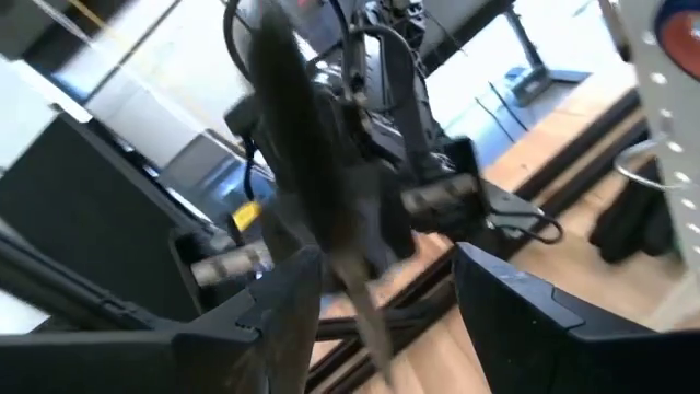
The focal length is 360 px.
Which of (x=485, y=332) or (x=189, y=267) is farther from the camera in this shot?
(x=189, y=267)

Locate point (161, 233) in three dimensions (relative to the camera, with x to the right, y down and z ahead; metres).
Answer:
(-1.243, 0.225, 2.228)

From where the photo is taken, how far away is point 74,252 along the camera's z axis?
224.5 cm

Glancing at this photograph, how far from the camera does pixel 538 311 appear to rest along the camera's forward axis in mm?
64

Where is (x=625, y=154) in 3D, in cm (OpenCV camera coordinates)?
(33.8, -5.5, 44.0)

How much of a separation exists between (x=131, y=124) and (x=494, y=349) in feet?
9.148

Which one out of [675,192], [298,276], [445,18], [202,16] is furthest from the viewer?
[202,16]

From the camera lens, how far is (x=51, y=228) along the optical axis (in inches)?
86.13

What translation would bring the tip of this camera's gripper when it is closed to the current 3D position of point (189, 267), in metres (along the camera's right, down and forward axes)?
(-0.110, 0.023, 0.100)

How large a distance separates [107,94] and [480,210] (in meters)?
2.760

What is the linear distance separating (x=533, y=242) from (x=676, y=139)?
25.2 centimetres

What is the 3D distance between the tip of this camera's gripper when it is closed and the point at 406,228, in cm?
8.8

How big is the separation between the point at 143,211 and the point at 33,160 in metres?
0.667

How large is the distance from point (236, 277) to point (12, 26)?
3.193m

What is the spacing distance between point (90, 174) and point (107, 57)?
2.618 ft

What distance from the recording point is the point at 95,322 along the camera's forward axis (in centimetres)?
36.2

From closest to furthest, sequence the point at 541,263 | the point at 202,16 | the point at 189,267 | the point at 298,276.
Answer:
the point at 298,276
the point at 189,267
the point at 541,263
the point at 202,16

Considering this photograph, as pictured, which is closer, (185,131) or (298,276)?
(298,276)

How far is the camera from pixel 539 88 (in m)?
2.183

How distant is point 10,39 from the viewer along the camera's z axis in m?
2.289

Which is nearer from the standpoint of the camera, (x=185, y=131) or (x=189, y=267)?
(x=189, y=267)

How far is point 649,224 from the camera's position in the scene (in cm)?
34.1

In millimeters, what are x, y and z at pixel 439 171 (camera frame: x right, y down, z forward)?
(51, -17, 218)

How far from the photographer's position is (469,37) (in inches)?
27.47

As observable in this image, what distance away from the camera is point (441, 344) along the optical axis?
0.437 meters

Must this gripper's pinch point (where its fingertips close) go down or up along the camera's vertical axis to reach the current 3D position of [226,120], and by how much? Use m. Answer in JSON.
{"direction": "up", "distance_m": 0.080}

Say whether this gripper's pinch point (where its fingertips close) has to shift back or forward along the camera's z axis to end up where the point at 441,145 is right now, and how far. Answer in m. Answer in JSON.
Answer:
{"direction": "forward", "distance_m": 0.117}
